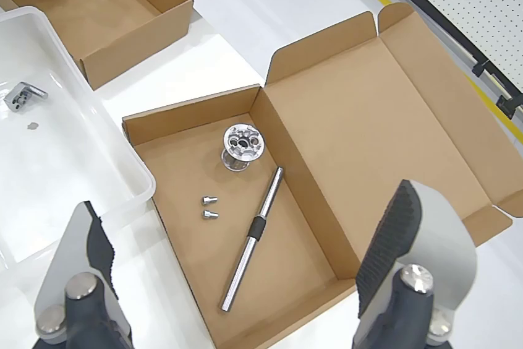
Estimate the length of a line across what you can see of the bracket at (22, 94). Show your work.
Physical span ~ 4.5 cm
Endpoints: (5, 103), (37, 87)
Span in the image = sqrt((37 - 5)**2 + (103 - 87)**2) = 36 px
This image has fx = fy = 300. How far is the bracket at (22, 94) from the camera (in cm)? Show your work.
Distance from the camera = focal length * physical span / span in the image = 300 * 4.5 / 36 = 37.5 cm
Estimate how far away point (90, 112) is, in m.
0.410
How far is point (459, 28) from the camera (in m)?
1.636
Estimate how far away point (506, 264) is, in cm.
125.6
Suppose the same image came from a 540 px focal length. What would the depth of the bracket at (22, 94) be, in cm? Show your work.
Distance from the camera = focal length * physical span / span in the image = 540 * 4.5 / 36 = 67.5 cm
